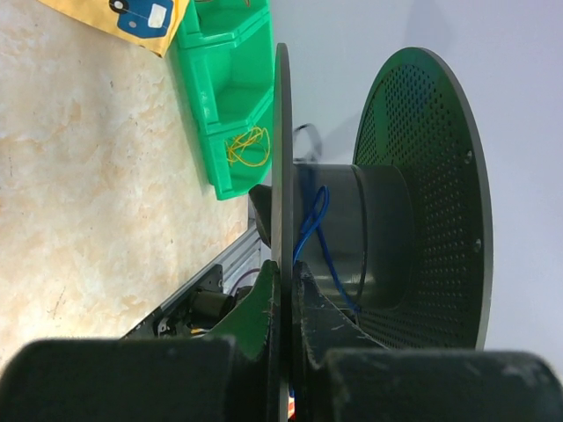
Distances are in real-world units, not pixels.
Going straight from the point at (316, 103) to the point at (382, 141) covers 60.0 centimeters.
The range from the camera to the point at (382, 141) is 20.9 centimeters.
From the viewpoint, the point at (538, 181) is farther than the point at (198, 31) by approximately 22.2 centimeters.
